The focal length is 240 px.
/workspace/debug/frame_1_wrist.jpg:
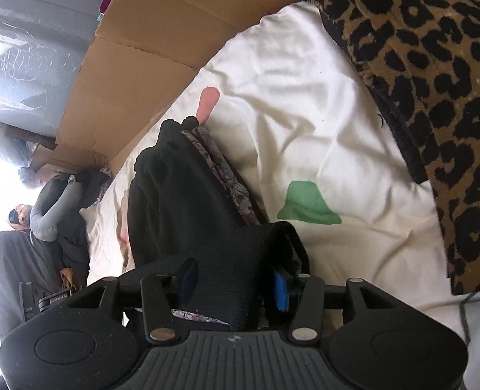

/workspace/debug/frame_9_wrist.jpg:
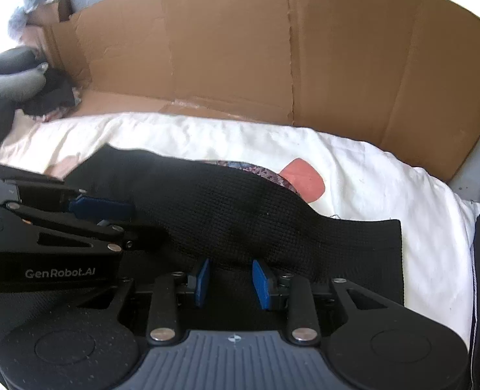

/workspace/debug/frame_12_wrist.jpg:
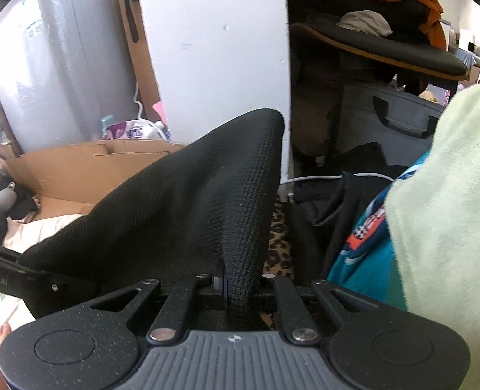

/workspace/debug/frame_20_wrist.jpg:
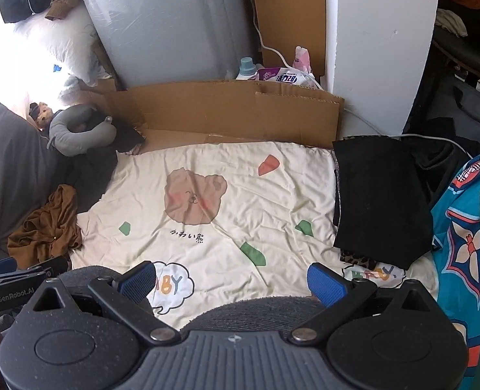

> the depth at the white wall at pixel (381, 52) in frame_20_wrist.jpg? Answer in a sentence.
The range from the camera to the white wall at pixel (381, 52) in frame_20_wrist.jpg is 42.6 cm.
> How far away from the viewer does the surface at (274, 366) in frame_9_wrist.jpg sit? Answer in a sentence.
The distance from the camera to the surface at (274, 366) in frame_9_wrist.jpg is 4.3 cm.
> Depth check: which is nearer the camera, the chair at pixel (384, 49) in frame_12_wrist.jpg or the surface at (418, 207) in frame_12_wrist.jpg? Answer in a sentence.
The chair at pixel (384, 49) in frame_12_wrist.jpg and the surface at (418, 207) in frame_12_wrist.jpg differ in depth, and the closer of them is the surface at (418, 207) in frame_12_wrist.jpg.
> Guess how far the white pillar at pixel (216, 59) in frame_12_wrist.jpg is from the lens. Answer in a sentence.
The camera is separated from the white pillar at pixel (216, 59) in frame_12_wrist.jpg by 37.0 cm.
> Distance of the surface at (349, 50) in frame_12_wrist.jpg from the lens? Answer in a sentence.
Seen from the camera, the surface at (349, 50) in frame_12_wrist.jpg lies at a depth of 38.4 cm.
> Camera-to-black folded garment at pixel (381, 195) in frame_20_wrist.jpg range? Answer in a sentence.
From the look of it, the black folded garment at pixel (381, 195) in frame_20_wrist.jpg is 50.2 cm from the camera.
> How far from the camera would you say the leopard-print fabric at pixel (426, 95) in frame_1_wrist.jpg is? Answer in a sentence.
The z-distance from the camera to the leopard-print fabric at pixel (426, 95) in frame_1_wrist.jpg is 8.8 cm.
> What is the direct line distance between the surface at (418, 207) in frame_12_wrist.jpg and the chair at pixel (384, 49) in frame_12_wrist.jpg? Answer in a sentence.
The actual distance between the surface at (418, 207) in frame_12_wrist.jpg and the chair at pixel (384, 49) in frame_12_wrist.jpg is close to 43.1 cm.
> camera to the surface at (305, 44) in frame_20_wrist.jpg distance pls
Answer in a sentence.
The distance between the lens and the surface at (305, 44) in frame_20_wrist.jpg is 75.1 cm.
